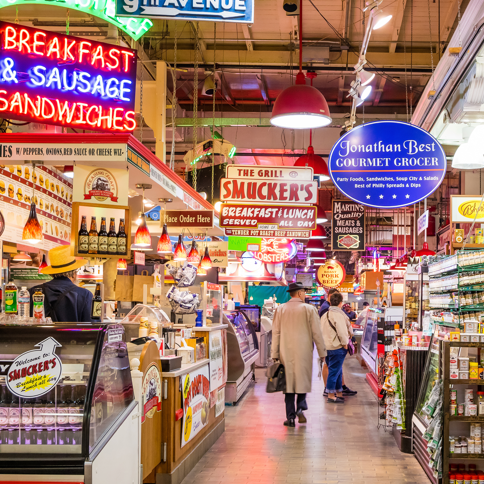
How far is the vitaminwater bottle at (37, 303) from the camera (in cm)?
464.5
